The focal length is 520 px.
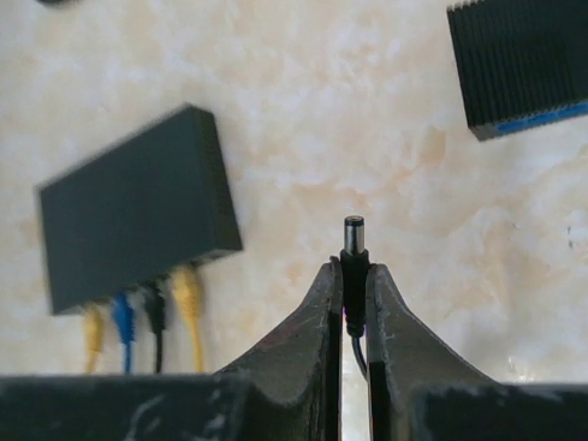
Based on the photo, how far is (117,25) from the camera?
0.428m

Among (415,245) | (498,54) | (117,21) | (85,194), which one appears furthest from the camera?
(117,21)

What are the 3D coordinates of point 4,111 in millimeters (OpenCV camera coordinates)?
(-255, -98, 499)

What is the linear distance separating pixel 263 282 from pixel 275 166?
0.240ft

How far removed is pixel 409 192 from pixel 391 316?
189 millimetres

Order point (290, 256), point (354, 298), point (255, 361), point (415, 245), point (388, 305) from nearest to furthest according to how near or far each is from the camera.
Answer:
point (255, 361)
point (388, 305)
point (354, 298)
point (415, 245)
point (290, 256)

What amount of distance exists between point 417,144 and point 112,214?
0.214 metres

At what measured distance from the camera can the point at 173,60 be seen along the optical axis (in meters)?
0.391

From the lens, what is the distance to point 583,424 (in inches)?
1.21

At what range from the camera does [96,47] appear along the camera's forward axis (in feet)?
1.440

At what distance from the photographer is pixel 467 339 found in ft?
0.848

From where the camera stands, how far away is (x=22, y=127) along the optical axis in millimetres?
482

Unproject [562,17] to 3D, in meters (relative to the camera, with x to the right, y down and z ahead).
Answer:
(0.123, -0.094, 0.221)

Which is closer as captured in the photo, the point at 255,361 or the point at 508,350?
the point at 255,361

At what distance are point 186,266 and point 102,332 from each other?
0.098m

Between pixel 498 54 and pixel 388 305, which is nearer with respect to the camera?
pixel 388 305

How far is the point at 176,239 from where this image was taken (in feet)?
1.114

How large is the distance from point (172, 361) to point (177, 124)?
0.157m

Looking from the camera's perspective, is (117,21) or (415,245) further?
(117,21)

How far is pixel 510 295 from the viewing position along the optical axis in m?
0.248

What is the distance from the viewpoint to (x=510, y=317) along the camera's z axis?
247 mm

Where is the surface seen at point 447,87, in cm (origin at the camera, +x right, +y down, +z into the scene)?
(8.4, -7.3, 27.4)

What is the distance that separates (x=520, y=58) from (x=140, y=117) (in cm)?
28.0
